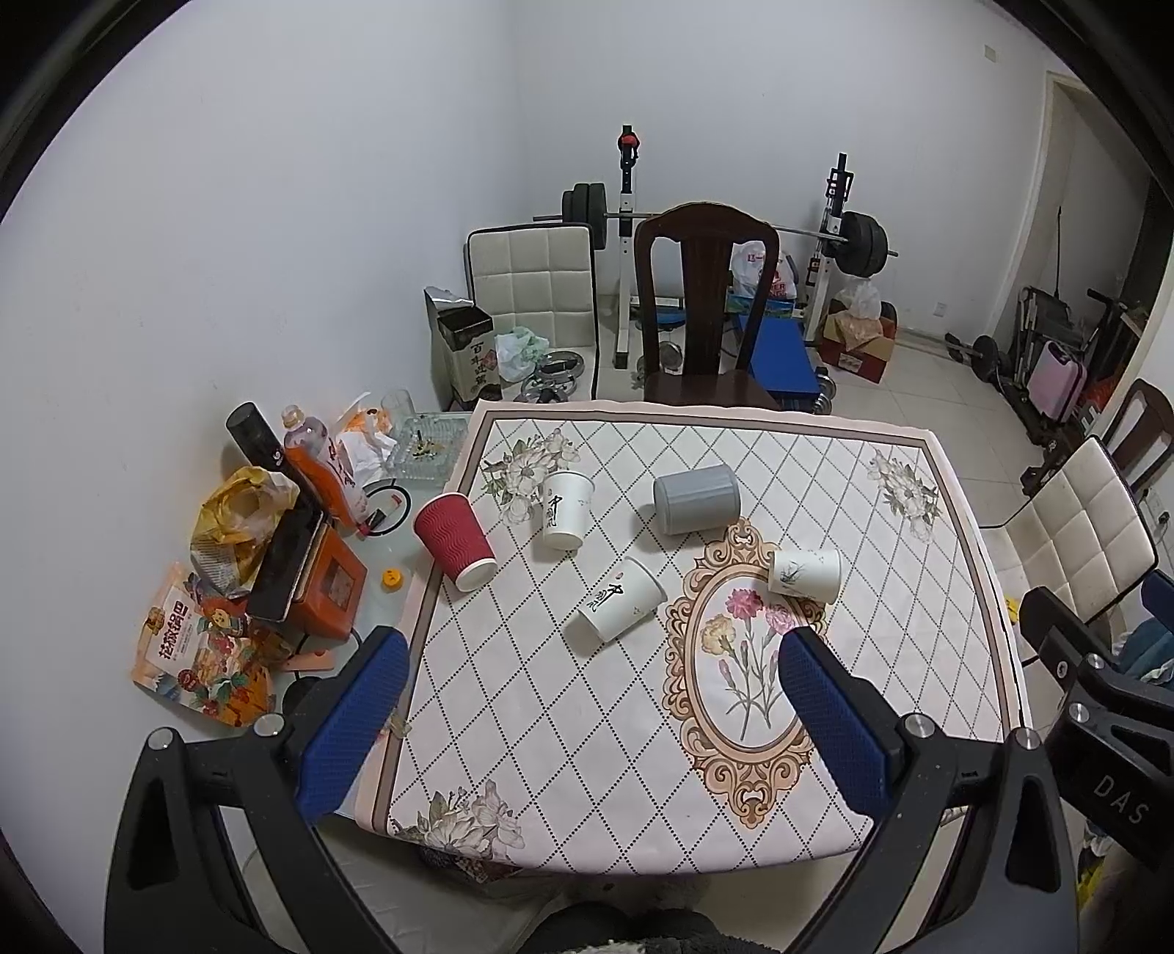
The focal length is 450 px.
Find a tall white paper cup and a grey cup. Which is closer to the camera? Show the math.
Tall white paper cup: pixel (629, 594), depth ≈ 48.5 cm
Grey cup: pixel (703, 498), depth ≈ 55.0 cm
Compare the depths: 48.5 < 55.0
Closer: tall white paper cup
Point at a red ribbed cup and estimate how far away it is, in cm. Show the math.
Pixel: (446, 525)
Endpoints: (431, 500), (486, 582)
Apparent size = √((486 - 431)² + (582 - 500)²) = 99 px
Actual size ≈ 12.3 cm
Distance = focal length · actual size / apparent size = 450 · 12.3 / 99 = 55.9 cm
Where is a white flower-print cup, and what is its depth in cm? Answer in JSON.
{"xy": [813, 574], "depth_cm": 48.6}
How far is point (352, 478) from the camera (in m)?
0.605
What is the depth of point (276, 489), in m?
0.483
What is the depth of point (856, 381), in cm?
195.1
